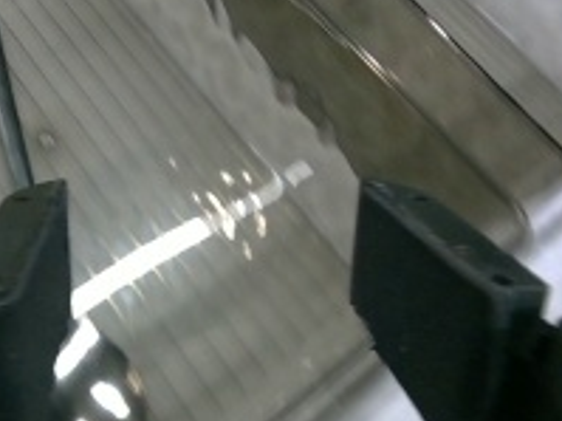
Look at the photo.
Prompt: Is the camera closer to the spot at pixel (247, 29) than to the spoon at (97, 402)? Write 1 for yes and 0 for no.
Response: 0

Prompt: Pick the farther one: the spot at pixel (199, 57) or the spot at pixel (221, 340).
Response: The spot at pixel (199, 57) sits farther back.

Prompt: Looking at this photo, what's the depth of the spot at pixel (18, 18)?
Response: Depth: 24.9 cm.

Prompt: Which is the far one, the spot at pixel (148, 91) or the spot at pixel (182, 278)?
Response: The spot at pixel (148, 91) sits farther back.

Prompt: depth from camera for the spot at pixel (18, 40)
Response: The camera is 24.3 cm from the spot at pixel (18, 40).

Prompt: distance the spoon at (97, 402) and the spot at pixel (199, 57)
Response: About 16.3 cm, straight-line.

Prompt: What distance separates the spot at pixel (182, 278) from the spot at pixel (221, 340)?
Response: Approximately 2.6 cm.

